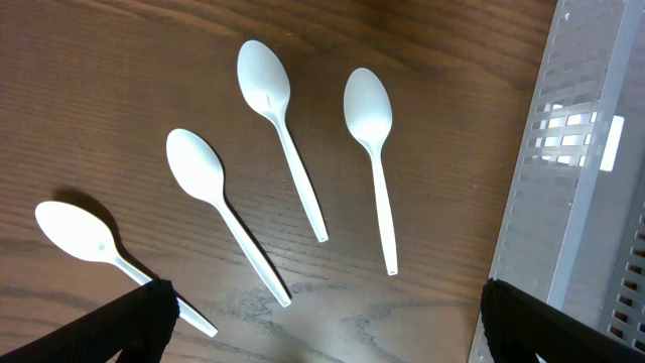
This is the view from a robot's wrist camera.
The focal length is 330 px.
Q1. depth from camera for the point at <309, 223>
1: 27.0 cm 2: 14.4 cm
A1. 1

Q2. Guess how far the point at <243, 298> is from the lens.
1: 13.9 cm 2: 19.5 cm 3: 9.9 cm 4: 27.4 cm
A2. 4

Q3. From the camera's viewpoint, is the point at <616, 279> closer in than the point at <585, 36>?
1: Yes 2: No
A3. 2

